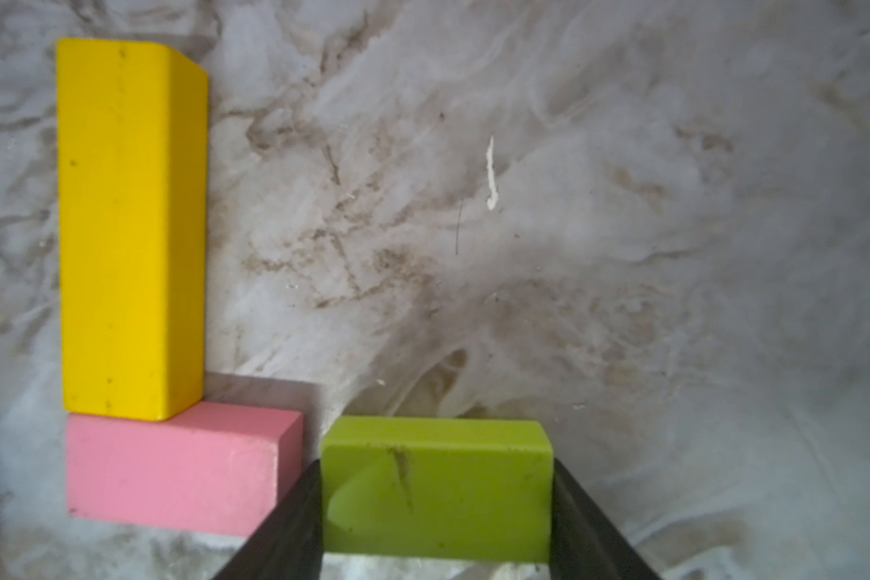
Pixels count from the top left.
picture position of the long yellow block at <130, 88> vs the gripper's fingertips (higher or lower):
higher
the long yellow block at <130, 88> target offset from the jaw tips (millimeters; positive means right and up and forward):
-77, +93, +30
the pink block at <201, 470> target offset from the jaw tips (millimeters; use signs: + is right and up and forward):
-64, +7, -4
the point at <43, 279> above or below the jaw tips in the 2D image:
above
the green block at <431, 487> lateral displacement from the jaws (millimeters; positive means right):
-2
